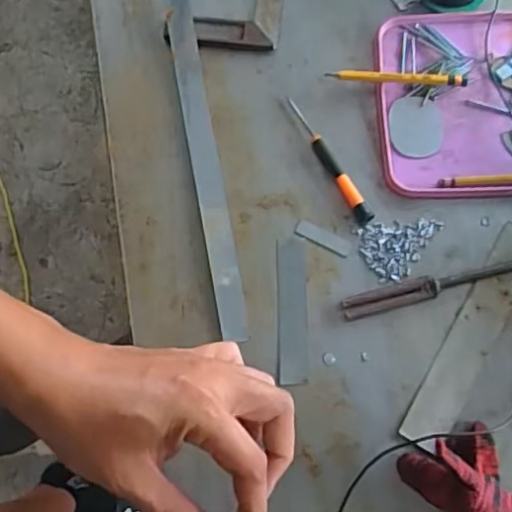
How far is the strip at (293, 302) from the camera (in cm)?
54.7
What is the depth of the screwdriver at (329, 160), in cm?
57.3
